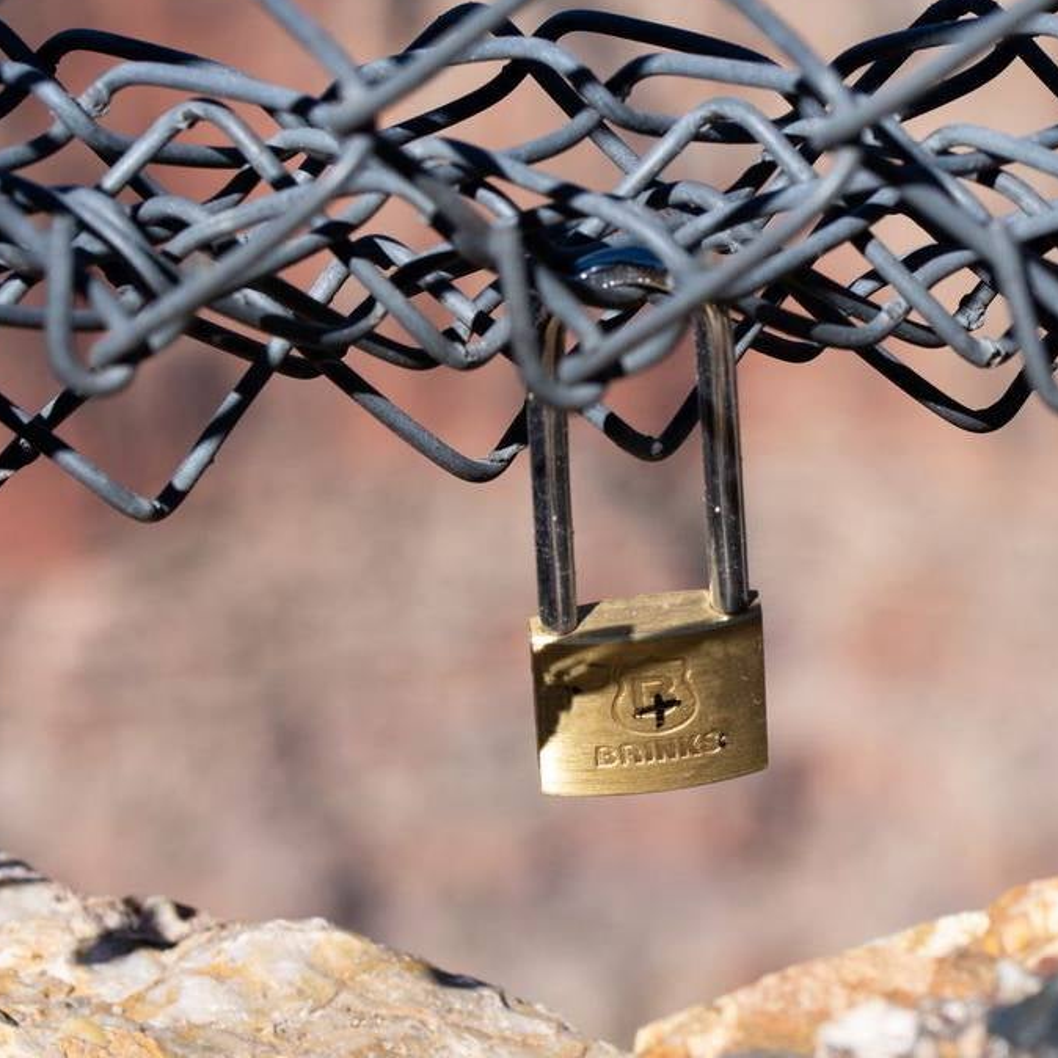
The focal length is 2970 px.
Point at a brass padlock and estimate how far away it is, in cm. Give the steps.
Pixel: (655, 644)
Edges: (639, 788), (704, 308)
Span in the image = sqrt((704 - 639)^2 + (788 - 308)^2) = 484 px
Physical span: about 8.6 cm
Depth = focal length * physical span / span in the image = 2970 * 8.6 / 484 = 52.8 cm
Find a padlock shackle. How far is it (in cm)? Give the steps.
Pixel: (715, 479)
Edges: (539, 617), (735, 339)
Span in the image = sqrt((735 - 539)^2 + (617 - 339)^2) = 340 px
Physical span: about 5.8 cm
Depth = focal length * physical span / span in the image = 2970 * 5.8 / 340 = 50.7 cm
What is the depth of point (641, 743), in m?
0.53
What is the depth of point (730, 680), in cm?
52.8
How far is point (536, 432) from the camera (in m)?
0.50
